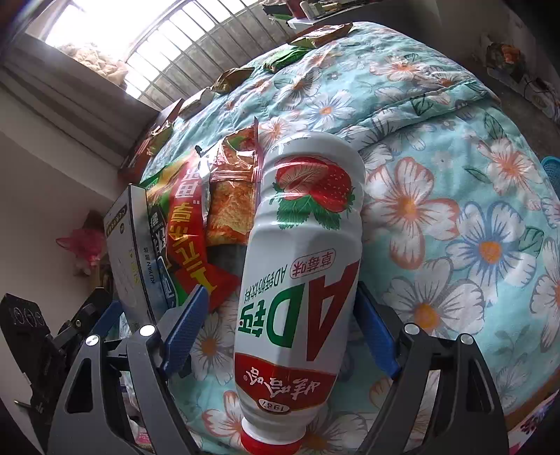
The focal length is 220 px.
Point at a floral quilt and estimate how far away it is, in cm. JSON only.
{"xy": [461, 212], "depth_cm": 10.1}
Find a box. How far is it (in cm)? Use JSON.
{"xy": [127, 223], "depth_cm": 18.2}
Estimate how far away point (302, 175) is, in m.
0.101
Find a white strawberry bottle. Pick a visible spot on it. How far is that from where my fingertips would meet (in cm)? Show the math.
Where the fingertips would meet: at (279, 290), depth ≈ 12.9 cm
White strawberry bottle: at (304, 250), depth ≈ 9.0 cm
Forward = object depth - fingertip depth = 9.0 - 12.9 = -3.9 cm
Right of the fingertips ≈ 1.0 cm
Down from the fingertips ≈ -2.8 cm
Distance = sqrt(forward^2 + right^2 + down^2) = sqrt((-3.9)^2 + 1.0^2 + (-2.8)^2) = 4.9 cm
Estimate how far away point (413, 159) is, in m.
0.132
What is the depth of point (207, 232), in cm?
17.2
